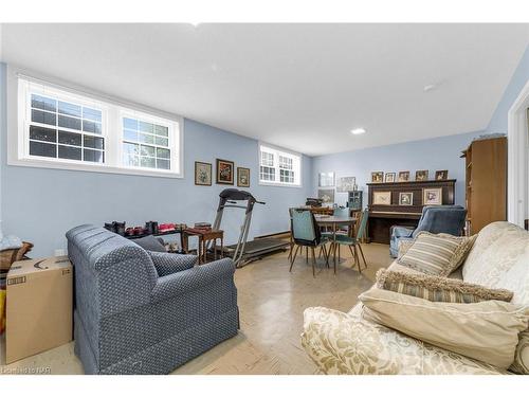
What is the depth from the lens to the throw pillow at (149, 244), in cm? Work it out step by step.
Opposite edges: (131, 239), (164, 243)
Physical span across the view ≈ 31.8 cm
Apparent span = sqrt((164 - 131)^2 + (243 - 239)^2) = 33 px
Focal length ≈ 220 px
Depth = focal length * physical span / apparent span = 220 * 31.8 / 33 = 212.0 cm
